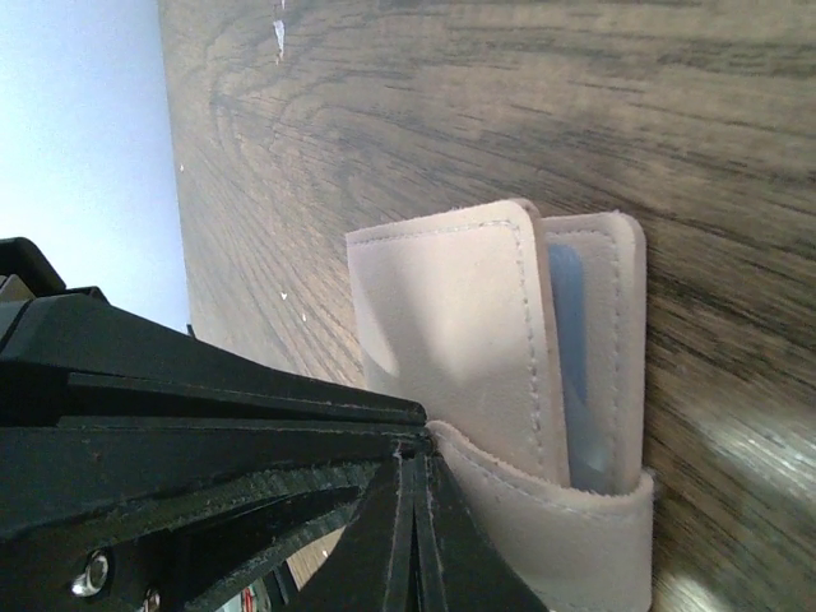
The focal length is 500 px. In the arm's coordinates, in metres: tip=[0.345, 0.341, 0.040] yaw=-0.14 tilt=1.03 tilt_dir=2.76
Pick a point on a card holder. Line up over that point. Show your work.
Card holder: pixel (502, 313)
Spot straight below the gripper: (519, 448)
Gap right in the image ≈ 0.013 m (measured parallel to the ground, though from here the point appears left of the landing spot)
Gap up in the image ≈ 0.036 m
Image right, in the arm's axes = (cos(yaw), sin(yaw)) = (cos(-0.14), sin(-0.14)) = (0.990, -0.140)
Image up, in the arm's axes = (-sin(yaw), cos(yaw)) = (0.140, 0.990)
Move = gap right · image right + gap up · image up = 0.013 · (0.990, -0.140) + 0.036 · (0.140, 0.990) = (0.018, 0.034) m
New position = tip + move = (0.345, 0.341) + (0.018, 0.034) = (0.363, 0.375) m
Length of the move = √(0.018² + 0.034²) = 0.038 m
Already lined up (within 0.02 m)? 0.038 ≥ 0.02, so no
